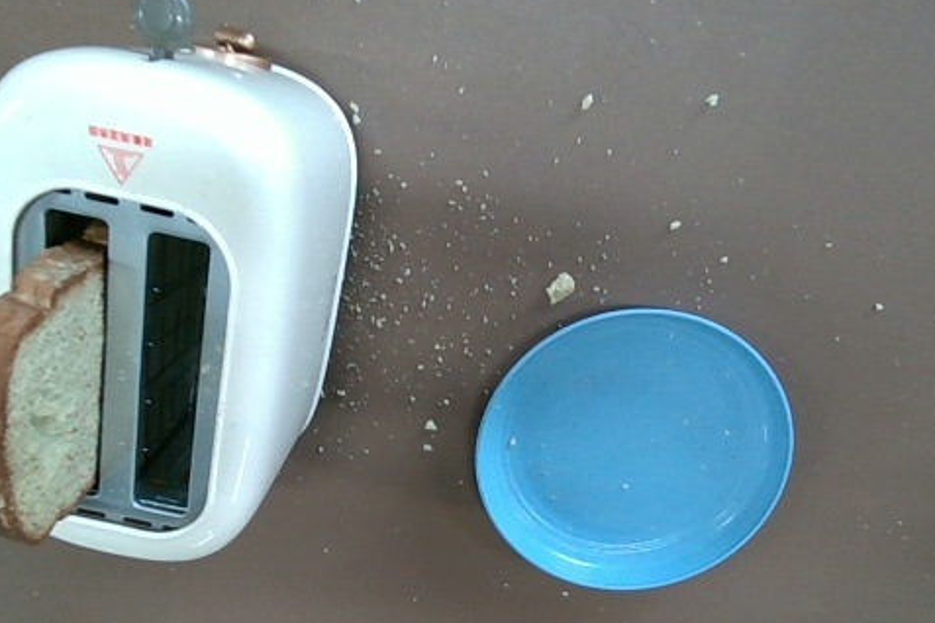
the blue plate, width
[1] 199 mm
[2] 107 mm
1

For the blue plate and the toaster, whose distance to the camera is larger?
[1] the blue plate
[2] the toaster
1

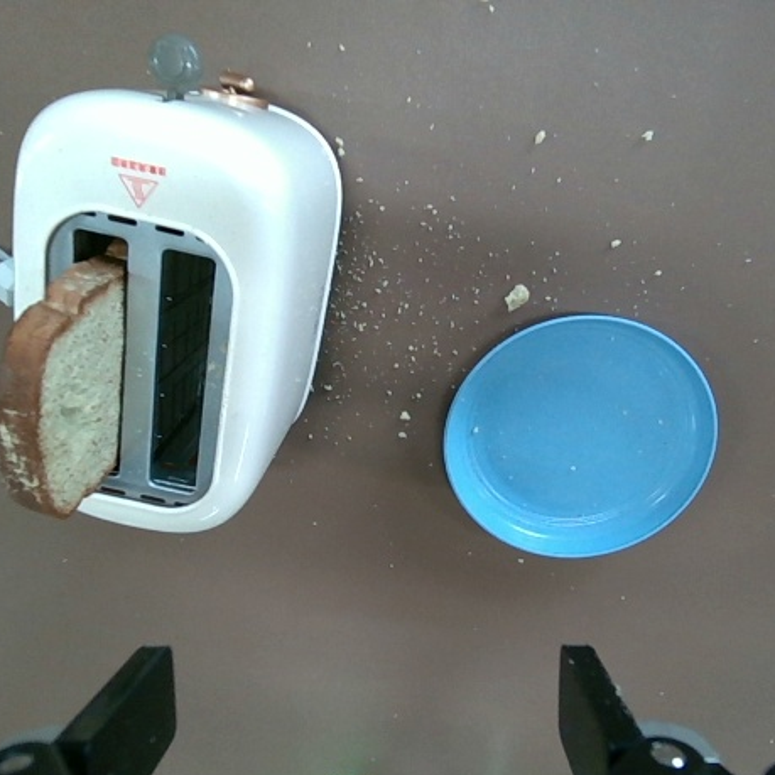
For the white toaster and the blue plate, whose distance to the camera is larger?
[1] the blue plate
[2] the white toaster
1

